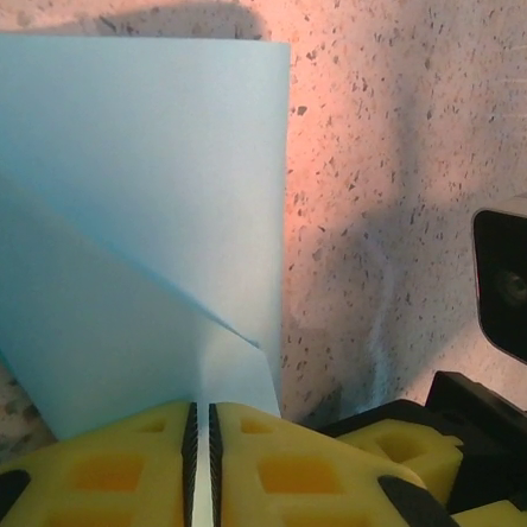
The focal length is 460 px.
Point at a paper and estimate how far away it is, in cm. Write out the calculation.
Location: (84, 188)
Edges: (42, 413), (52, 35)
Size in the image = √((52 - 42)² + (413 - 35)²) = 378 px
True size ≈ 5.8 cm
Distance from the camera = focal length × true size / size in the image = 460 × 5.8 / 378 = 7.1 cm
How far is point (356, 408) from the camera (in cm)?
16.4
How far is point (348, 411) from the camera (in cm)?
15.9
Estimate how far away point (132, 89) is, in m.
0.074
